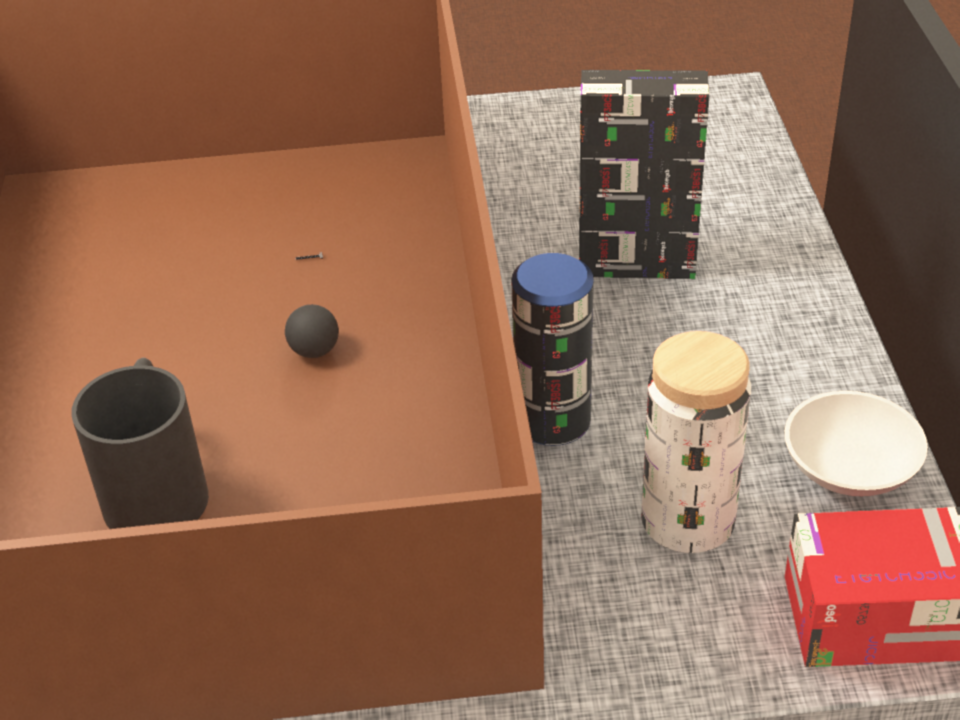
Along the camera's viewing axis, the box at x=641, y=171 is 107.6cm out.
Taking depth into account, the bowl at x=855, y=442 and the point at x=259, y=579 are 44.1cm apart.
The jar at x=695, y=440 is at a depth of 86.0cm.
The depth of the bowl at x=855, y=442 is 99.7cm.
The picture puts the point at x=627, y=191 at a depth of 108.9cm.
